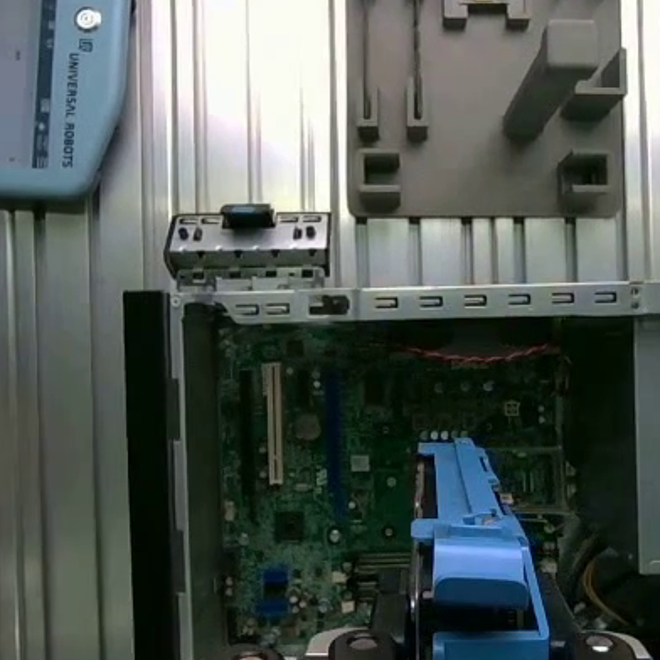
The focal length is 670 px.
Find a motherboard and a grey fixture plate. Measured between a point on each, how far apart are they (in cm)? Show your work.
Motherboard: at (340, 465), depth ≈ 48.1 cm
Grey fixture plate: at (482, 69), depth ≈ 49.7 cm
Difference in the image plane ≈ 31.1 cm
Depth difference = 49.7 − 48.1 = 1.6 cm
Distance = √(difference in the image plane² + depth difference²) = √(31.1² + 1.6²) = 31.1 cm
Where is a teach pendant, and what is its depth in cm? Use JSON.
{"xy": [4, 53], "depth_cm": 45.9}
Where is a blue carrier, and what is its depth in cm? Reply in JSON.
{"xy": [465, 558], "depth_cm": 12.7}
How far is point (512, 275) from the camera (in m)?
0.508
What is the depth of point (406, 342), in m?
0.473
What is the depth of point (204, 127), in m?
0.498
